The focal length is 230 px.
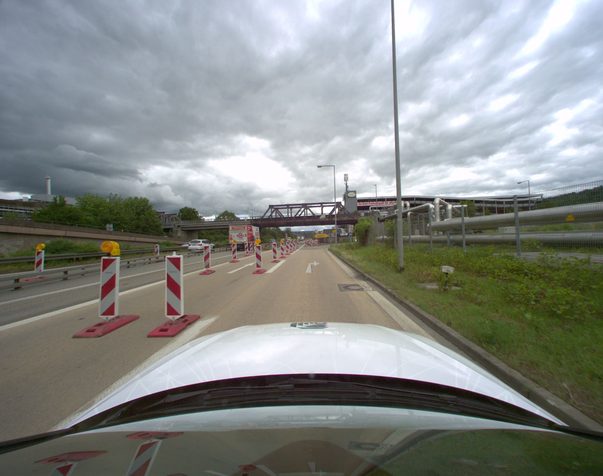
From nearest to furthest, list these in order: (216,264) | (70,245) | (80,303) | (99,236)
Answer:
(80,303), (216,264), (70,245), (99,236)

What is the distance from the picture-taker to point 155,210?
61.2m

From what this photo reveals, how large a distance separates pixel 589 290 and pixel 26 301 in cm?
1340

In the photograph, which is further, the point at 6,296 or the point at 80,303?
the point at 6,296

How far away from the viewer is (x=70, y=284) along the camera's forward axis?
8.63m

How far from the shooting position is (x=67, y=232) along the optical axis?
2611 centimetres

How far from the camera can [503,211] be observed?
9.00 m

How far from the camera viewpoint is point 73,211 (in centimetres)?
3679

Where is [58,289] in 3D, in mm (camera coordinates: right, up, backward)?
(-8359, -1772, -7635)

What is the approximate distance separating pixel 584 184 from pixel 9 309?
51.3 feet

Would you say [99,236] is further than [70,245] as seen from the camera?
Yes

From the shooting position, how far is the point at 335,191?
100 feet

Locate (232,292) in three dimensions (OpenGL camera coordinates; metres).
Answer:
(-2.12, -1.61, -6.52)

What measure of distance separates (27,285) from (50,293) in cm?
241

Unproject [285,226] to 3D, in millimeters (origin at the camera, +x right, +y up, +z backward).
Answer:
(-6389, 3319, -72133)

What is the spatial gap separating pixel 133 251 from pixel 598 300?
2698 centimetres

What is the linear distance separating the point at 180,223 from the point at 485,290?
7602cm

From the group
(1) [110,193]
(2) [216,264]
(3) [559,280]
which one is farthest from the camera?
(1) [110,193]

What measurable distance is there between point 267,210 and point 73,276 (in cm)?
5841

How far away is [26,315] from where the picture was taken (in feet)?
15.8

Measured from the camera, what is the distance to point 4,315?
4925mm

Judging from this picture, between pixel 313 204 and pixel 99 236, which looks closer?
pixel 99 236

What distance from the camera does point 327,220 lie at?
211ft
